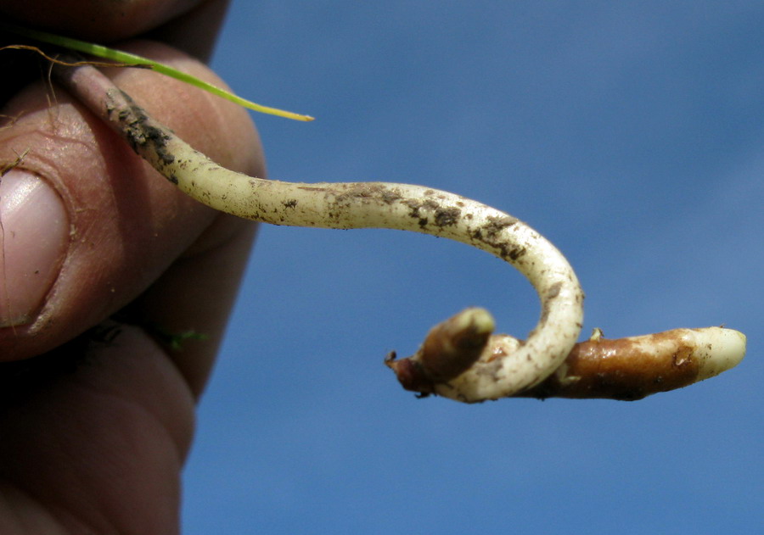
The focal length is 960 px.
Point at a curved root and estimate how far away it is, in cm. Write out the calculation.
Location: (454, 219)
Edges: (62, 81), (719, 371)
Size in pixels = √((719 - 62)² + (371 - 81)²) = 718 px
Real size ≈ 8.3 cm
Distance = focal length · real size / size in pixels = 960 · 8.3 / 718 = 11.1 cm
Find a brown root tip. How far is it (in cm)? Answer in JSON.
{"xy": [456, 344], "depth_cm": 9.2}
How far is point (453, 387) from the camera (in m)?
0.099
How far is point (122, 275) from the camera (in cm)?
13.7
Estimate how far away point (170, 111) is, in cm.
14.3
